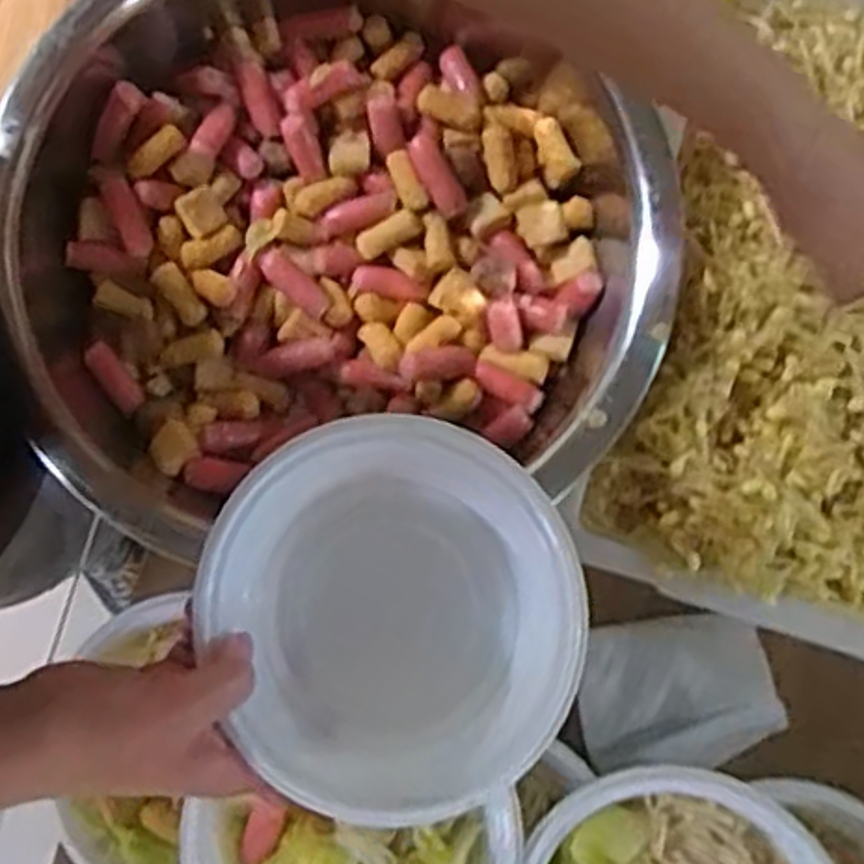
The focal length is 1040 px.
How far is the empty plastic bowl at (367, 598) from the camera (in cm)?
47.3
